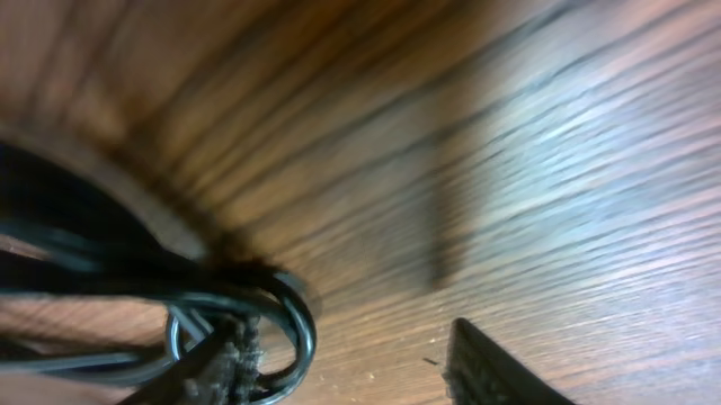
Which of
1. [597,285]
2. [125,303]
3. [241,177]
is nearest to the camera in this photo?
[241,177]

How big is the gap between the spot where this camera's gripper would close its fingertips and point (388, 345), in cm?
4.1

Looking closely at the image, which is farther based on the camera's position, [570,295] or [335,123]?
[570,295]

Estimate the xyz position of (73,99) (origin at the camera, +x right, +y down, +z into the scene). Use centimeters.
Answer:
(-5.1, -1.8, 6.5)

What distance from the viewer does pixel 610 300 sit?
0.102 meters

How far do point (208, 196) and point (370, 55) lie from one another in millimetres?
48

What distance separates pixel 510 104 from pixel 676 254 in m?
0.063

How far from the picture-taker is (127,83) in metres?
0.062

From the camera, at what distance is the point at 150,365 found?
0.146m

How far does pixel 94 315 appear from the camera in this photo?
0.128 metres

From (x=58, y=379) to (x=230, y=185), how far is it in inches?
7.29

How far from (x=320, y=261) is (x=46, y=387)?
202 millimetres

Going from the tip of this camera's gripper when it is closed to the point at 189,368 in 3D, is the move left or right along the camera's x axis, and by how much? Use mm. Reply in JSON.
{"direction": "left", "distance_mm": 30}

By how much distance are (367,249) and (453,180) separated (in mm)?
29

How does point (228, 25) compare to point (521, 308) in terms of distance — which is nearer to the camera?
point (228, 25)

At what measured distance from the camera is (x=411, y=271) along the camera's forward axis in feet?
0.319

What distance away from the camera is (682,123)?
0.202ft

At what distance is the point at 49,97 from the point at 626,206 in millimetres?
114

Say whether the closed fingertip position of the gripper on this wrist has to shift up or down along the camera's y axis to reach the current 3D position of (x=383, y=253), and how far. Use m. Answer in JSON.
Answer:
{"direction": "up", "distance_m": 0.022}

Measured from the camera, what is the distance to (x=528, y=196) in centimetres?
7.6

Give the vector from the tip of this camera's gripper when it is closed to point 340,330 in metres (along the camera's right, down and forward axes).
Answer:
(-0.005, 0.009, 0.029)

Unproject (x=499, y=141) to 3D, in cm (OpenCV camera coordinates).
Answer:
(2.6, -1.1, 6.6)

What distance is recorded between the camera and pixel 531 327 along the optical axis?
115 millimetres

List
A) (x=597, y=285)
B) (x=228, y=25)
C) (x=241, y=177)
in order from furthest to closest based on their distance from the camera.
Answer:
(x=597, y=285), (x=241, y=177), (x=228, y=25)

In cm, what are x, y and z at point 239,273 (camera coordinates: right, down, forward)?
(-3.3, 2.1, 10.2)

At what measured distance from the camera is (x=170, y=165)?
75mm
